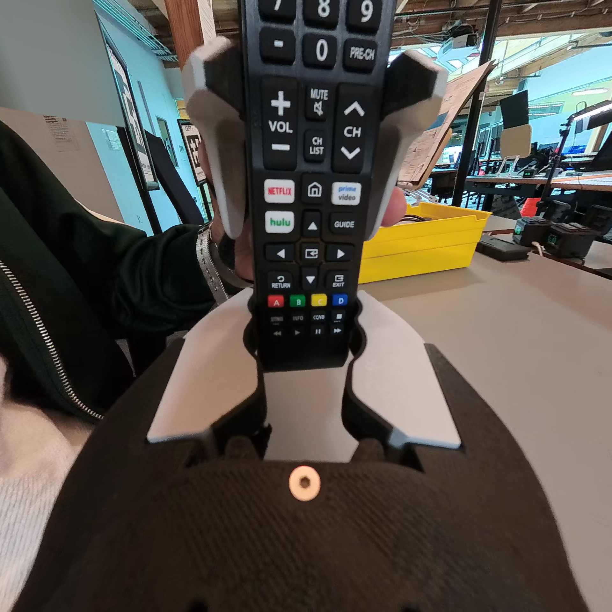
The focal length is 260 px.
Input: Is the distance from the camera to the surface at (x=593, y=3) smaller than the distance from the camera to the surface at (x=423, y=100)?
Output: Nope
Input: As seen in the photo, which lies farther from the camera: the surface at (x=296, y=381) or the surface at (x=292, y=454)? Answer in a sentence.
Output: Between the surface at (x=296, y=381) and the surface at (x=292, y=454), the one lying at greater depth is the surface at (x=296, y=381).
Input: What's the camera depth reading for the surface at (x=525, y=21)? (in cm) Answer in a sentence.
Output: The distance from the camera to the surface at (x=525, y=21) is 465.4 cm.
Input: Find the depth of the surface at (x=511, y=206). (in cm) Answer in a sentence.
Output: Relative to the camera, the surface at (x=511, y=206) sits at a depth of 297.9 cm.
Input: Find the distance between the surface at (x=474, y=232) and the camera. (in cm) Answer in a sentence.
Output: From the viewpoint of this photo, the surface at (x=474, y=232) is 46.2 cm away.
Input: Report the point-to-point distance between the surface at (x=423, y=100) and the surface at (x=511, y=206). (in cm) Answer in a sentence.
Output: The distance separating the surface at (x=423, y=100) and the surface at (x=511, y=206) is roughly 390.4 cm.
